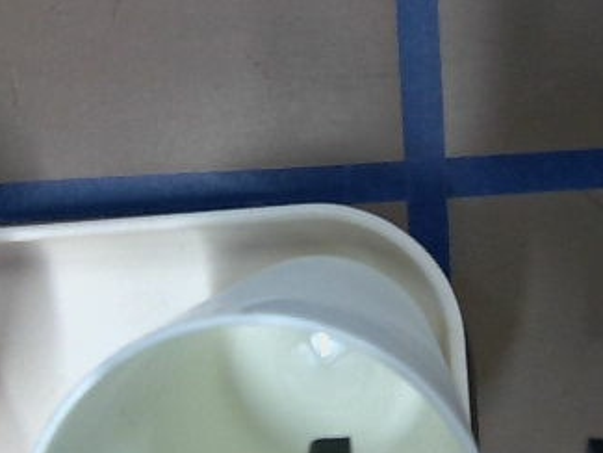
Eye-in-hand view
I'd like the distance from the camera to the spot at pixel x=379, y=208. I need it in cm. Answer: Estimated at 21.3 centimetres.
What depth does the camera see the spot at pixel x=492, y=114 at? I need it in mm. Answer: It's about 203 millimetres away.
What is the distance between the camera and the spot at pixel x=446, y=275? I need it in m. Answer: The depth is 0.214 metres.
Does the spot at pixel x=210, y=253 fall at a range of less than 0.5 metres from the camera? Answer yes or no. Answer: Yes.
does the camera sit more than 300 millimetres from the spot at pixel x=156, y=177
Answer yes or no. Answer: No.
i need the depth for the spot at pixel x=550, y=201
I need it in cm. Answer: It's about 20.6 centimetres away.
